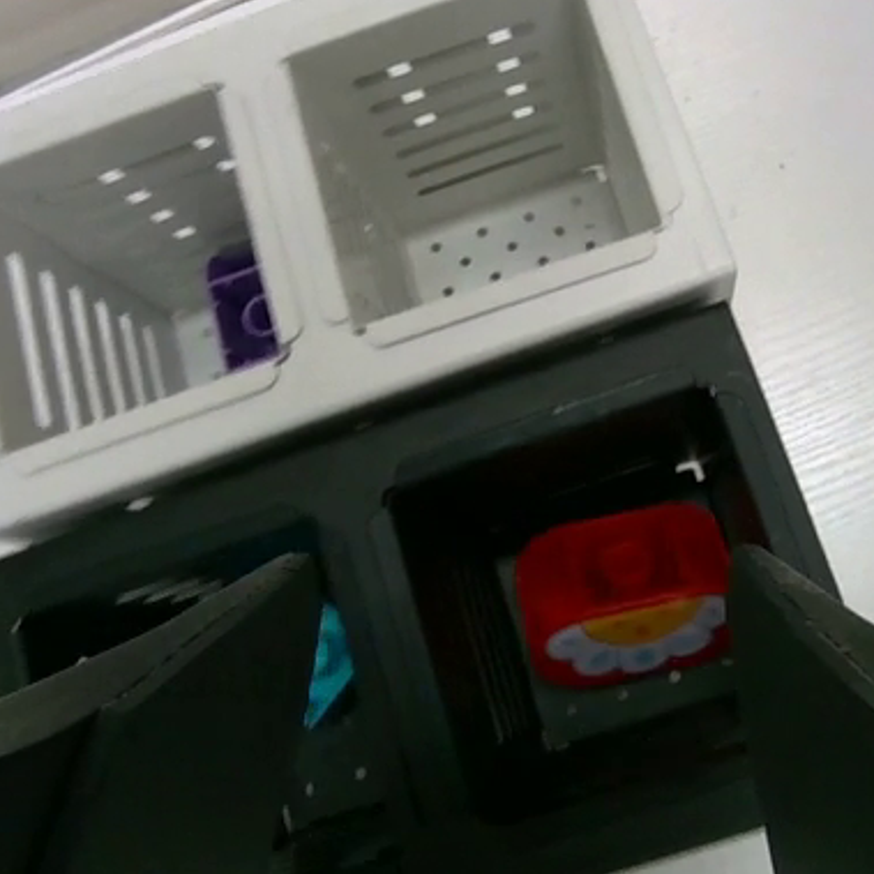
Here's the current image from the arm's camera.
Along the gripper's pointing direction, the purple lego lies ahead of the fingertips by 5.6 in.
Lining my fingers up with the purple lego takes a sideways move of 3.7 in to the left.
